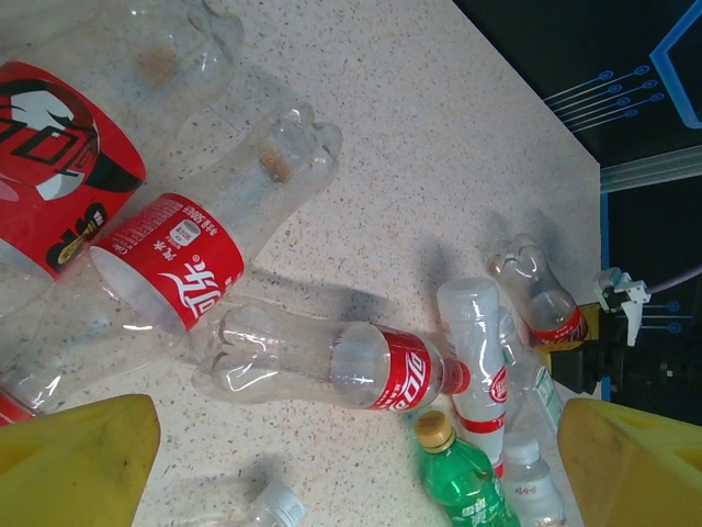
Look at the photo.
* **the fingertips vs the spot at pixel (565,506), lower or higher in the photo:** higher
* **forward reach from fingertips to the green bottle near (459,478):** 0.167 metres
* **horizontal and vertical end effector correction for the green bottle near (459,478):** 0.085 metres to the right; 0.246 metres down
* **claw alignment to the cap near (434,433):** 0.064 metres to the right; 0.209 metres down
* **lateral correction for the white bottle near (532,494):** right
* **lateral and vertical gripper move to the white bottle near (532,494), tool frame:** 0.175 metres to the right; 0.322 metres down
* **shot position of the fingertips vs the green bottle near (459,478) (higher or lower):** higher
